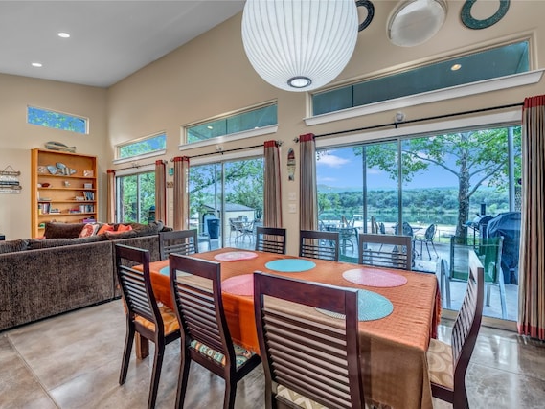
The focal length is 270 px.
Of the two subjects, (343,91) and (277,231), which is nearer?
(277,231)

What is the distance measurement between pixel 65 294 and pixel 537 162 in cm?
511

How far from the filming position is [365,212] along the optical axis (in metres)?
3.52

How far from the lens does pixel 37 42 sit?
5276 mm

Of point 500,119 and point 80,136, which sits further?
point 80,136

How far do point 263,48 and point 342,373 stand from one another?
1685 millimetres

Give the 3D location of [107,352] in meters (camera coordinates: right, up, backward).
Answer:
(-1.45, -1.31, -2.45)

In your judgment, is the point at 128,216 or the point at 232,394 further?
the point at 128,216

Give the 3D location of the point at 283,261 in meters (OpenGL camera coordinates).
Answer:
(0.11, -0.49, -2.33)

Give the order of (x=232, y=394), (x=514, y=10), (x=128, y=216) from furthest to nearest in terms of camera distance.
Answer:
(x=128, y=216) > (x=514, y=10) > (x=232, y=394)

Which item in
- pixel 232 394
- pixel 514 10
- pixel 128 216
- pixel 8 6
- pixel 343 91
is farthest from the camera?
pixel 128 216

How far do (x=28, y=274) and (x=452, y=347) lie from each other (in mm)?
3887

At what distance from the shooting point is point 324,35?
57.3 inches

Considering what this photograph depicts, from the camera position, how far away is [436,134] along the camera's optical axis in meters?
2.95

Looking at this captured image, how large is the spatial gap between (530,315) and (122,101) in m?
8.85

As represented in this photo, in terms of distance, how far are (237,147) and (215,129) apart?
2.52ft

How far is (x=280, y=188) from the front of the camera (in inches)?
161

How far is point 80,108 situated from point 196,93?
409 centimetres

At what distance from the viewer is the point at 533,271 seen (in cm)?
233

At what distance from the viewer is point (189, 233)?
293 centimetres

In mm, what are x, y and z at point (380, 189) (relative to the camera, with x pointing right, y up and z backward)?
(1405, 198, -3382)

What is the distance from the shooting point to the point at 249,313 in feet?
4.60

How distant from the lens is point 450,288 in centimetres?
309
